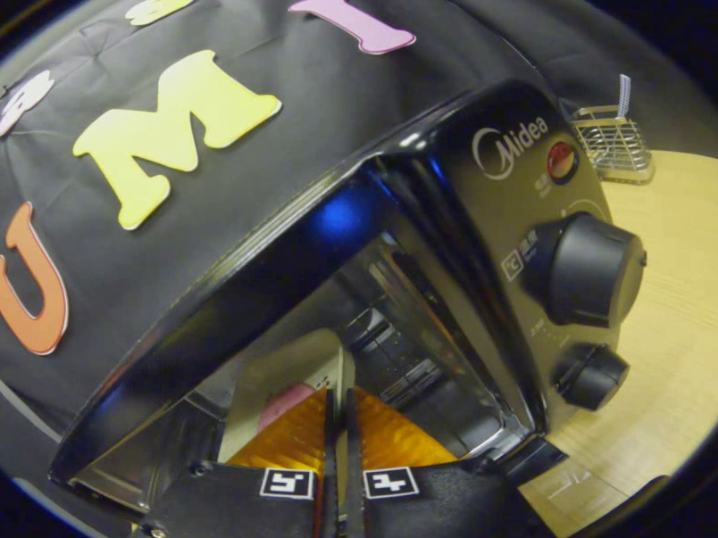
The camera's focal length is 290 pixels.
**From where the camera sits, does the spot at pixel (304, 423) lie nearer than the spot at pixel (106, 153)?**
Yes

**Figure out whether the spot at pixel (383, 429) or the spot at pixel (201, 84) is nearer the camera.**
The spot at pixel (383, 429)

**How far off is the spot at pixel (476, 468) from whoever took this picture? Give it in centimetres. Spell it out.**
Six centimetres

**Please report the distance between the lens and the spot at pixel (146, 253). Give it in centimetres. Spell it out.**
Thirty-nine centimetres

